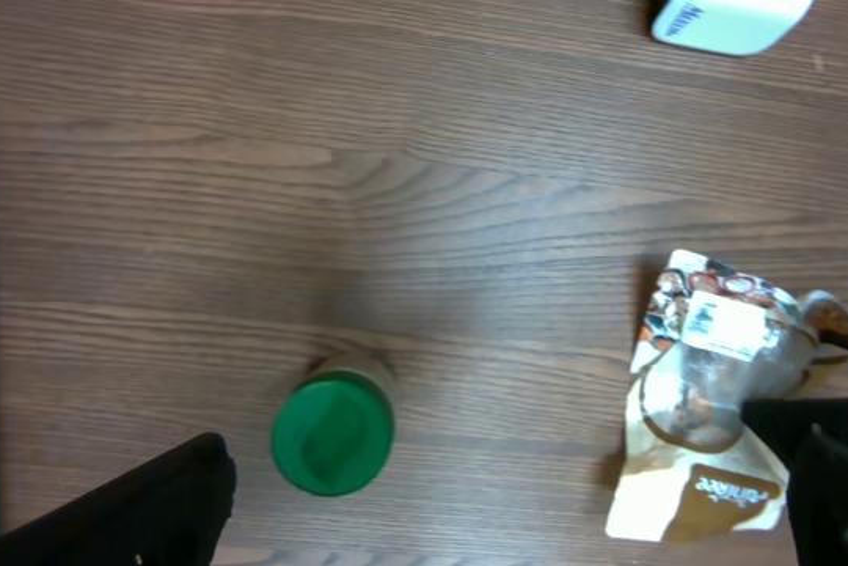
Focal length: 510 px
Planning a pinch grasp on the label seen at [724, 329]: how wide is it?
4.0 centimetres.
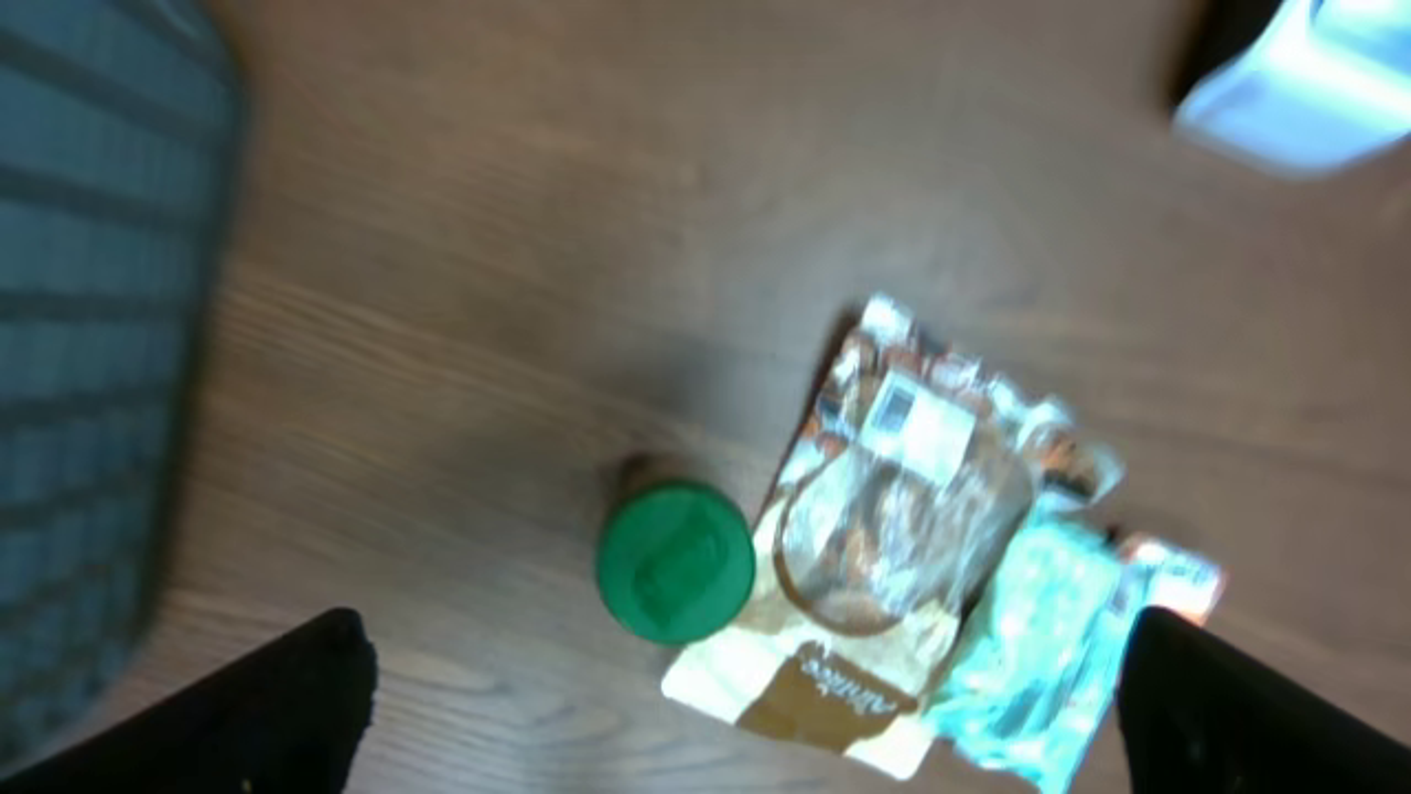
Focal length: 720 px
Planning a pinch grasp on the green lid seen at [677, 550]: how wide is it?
6.3 centimetres.
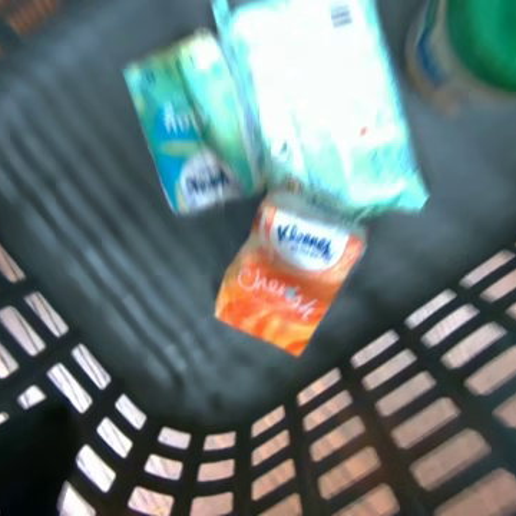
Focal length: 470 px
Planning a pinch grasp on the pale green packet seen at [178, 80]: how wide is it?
4.9 centimetres.
